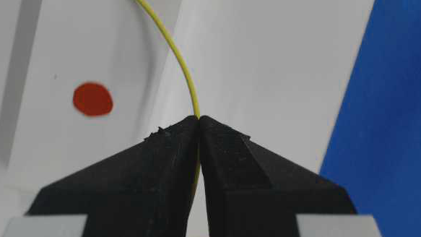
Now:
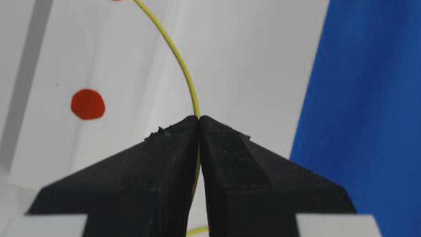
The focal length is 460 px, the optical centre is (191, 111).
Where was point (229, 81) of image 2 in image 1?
[259, 68]
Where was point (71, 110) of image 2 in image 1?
[74, 105]
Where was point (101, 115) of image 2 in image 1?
[109, 112]
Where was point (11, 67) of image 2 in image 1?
[4, 51]
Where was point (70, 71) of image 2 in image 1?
[71, 61]
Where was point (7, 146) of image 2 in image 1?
[4, 140]
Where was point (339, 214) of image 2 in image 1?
on the gripper
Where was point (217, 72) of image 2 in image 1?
[245, 57]
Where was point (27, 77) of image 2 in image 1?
[24, 63]
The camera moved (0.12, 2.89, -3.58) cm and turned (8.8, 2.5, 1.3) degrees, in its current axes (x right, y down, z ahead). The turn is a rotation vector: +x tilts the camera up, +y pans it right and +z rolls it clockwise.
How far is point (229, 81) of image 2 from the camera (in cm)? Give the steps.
In image 1: (259, 68)
Lens distortion: small
With the camera's turn undone = (259, 68) rotated by (-8.8, -2.5, -1.3) degrees = (238, 138)
Shift in y = 138 - 81 = 57 px
Pixels from centre = 138 - 111 = 27 px
Depth = (focal length × move down - pixels from centre × move ahead) / shift = (460 × 2.89 - 27 × (-3.58)) / 57 = (1329.4 - (-96.66)) / 57 = 1426.06 / 57 = 25.0 cm
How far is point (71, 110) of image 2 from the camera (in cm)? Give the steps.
In image 1: (74, 105)
Lens distortion: small
With the camera's turn undone = (74, 105) rotated by (-8.8, -2.5, -1.3) degrees = (52, 179)
Shift in y = 179 - 110 = 69 px
Pixels from centre = 179 - 111 = 68 px
Depth = (focal length × move down - pixels from centre × move ahead) / shift = (460 × 2.89 - 68 × (-3.58)) / 69 = (1329.4 - (-243.44)) / 69 = 1572.84 / 69 = 22.8 cm
